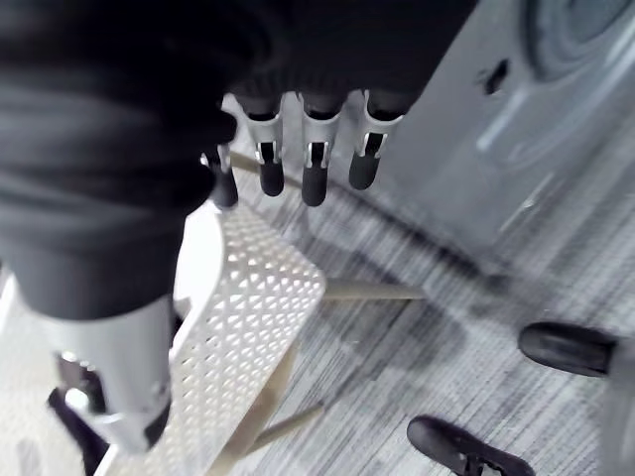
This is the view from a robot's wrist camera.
The range from the camera to point column 425, row 439 is 584 millimeters.
The distance between the lens and point column 30, row 129 is 43 millimeters.
Measured from the camera, point column 410, row 95 is 90 millimeters away.
From the viewpoint of this photo, point column 447, row 249 is 603 millimeters away.
In this image, the depth of point column 340, row 191 is roughly 696 millimeters.
A string stretched from point column 30, row 129 to point column 571, row 399 would measure 735 millimeters.
In the real scene, point column 447, row 249 and point column 346, row 388 are separated by 371 millimeters, point to point.
As for point column 346, row 388 and point column 571, row 399, the farther away is point column 346, row 388.
